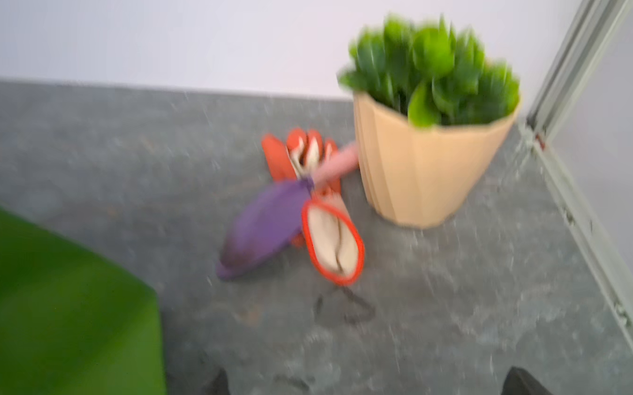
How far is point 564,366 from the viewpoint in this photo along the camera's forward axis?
21.1 cm

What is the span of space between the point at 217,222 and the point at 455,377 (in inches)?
9.66

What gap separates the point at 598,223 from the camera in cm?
29.7

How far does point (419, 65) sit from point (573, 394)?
24.6 cm

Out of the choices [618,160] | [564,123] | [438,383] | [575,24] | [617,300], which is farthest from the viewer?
[564,123]

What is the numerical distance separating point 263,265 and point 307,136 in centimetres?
15.5

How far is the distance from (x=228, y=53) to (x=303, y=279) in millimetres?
302

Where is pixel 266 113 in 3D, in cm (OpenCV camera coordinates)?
(-6.2, -10.4, 43.9)

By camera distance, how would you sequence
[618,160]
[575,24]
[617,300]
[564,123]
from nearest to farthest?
1. [617,300]
2. [618,160]
3. [575,24]
4. [564,123]

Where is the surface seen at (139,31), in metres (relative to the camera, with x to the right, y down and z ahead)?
(-0.210, -0.188, 0.431)

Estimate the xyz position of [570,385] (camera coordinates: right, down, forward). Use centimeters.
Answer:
(18.8, 13.1, 20.3)

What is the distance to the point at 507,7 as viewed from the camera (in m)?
0.353

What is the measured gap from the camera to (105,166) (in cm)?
38.4

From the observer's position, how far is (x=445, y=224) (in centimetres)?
30.3

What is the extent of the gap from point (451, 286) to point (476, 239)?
0.197 ft

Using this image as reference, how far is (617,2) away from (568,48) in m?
0.065

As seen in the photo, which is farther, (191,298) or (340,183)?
(340,183)

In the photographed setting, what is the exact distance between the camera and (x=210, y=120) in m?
0.432

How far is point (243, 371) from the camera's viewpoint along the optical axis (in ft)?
0.763

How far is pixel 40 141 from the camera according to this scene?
1.364ft

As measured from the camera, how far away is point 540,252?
276 mm

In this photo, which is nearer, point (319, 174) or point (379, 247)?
point (379, 247)

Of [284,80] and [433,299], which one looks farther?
[284,80]
